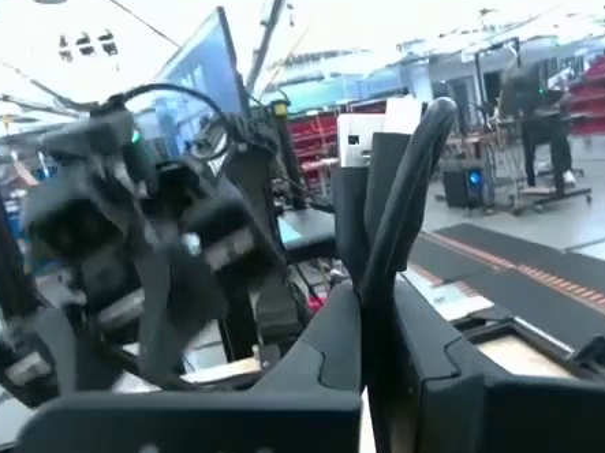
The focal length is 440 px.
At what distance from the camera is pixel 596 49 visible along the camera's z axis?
5.020 m

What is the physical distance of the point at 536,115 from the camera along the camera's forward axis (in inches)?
194.78

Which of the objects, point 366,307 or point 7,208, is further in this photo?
point 7,208

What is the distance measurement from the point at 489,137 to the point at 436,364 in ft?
18.663

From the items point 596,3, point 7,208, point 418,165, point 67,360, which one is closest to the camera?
point 418,165

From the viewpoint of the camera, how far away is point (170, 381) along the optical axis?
222mm

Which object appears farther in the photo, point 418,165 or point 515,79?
point 515,79

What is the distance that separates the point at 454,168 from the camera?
535.3 centimetres

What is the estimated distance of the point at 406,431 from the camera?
0.069m

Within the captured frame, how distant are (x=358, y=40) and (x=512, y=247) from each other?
9.399 feet

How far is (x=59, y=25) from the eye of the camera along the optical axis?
426.4cm

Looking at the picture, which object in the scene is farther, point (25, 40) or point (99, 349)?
point (25, 40)

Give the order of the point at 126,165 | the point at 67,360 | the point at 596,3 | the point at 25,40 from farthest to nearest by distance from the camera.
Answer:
the point at 596,3
the point at 25,40
the point at 126,165
the point at 67,360

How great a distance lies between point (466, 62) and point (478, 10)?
58.0 cm

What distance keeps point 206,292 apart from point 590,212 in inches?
198.40

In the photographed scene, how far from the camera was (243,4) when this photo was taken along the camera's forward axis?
4190mm

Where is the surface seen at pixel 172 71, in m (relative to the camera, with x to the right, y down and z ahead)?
(-0.370, -0.443, 1.275)

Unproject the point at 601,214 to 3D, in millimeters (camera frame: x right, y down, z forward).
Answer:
(2900, -113, 4174)

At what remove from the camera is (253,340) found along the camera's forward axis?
1.109 meters

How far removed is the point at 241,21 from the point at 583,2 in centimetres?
388.2

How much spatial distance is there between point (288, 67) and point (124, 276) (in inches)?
201.89

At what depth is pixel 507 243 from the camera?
4018 mm

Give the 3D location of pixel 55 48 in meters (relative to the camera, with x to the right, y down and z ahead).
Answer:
(-2.384, -1.721, 4.313)
